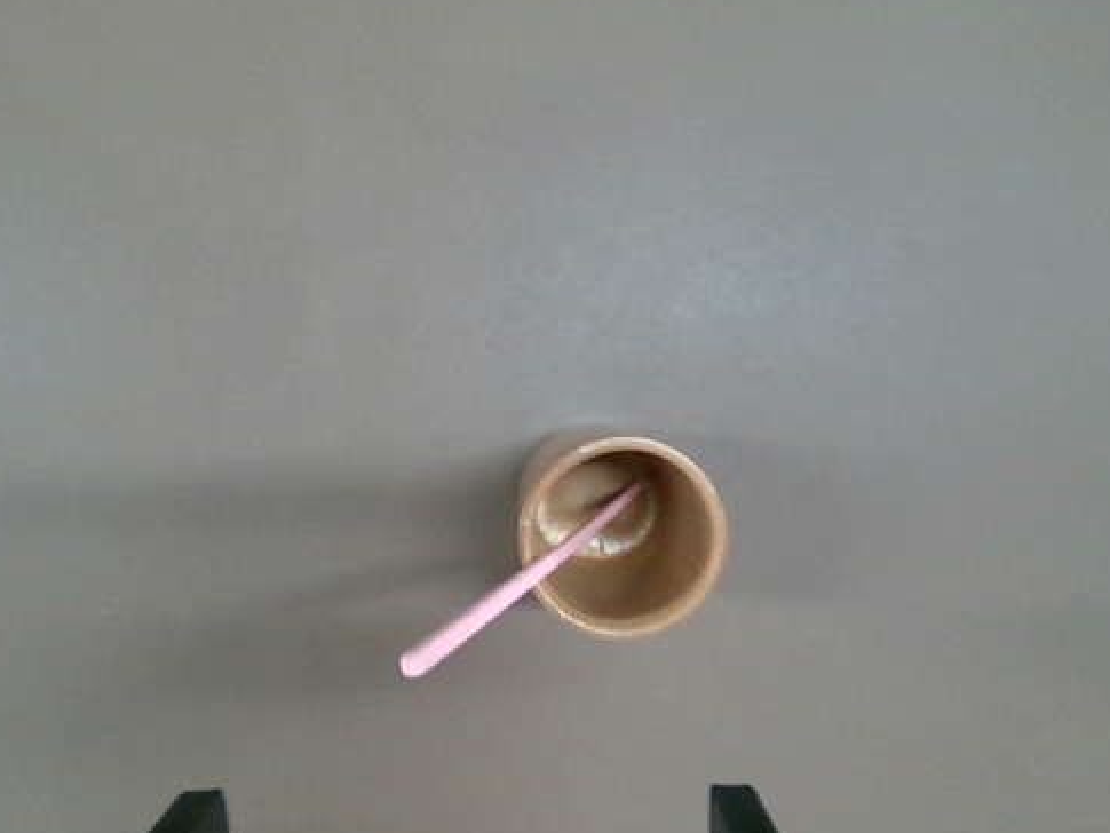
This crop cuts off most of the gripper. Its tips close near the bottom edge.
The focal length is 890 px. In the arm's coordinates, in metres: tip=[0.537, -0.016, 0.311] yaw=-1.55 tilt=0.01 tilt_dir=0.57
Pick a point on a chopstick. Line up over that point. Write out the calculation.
Chopstick: at (509, 589)
Spot straight below the gripper: (494, 617)
Offset right in the image ≈ 0.005 m
Offset up in the image ≈ 0.007 m
Image right, in the arm's axes = (cos(yaw), sin(yaw)) = (cos(-1.55), sin(-1.55)) = (0.021, -1.000)
Image up, in the arm's axes = (-sin(yaw), cos(yaw)) = (1.000, 0.021)
Move = offset right · image right + offset up · image up = 0.005 · (0.021, -1.000) + 0.007 · (1.000, 0.021) = (0.007, -0.005) m
Goal = tip + move = (0.537, -0.016) + (0.007, -0.005) = (0.544, -0.021) m
Length of the move = √(0.007² + (-0.005)²) = 0.009 m
Lined up before moving (within 0.02 m)? 0.009 < 0.02, so yes
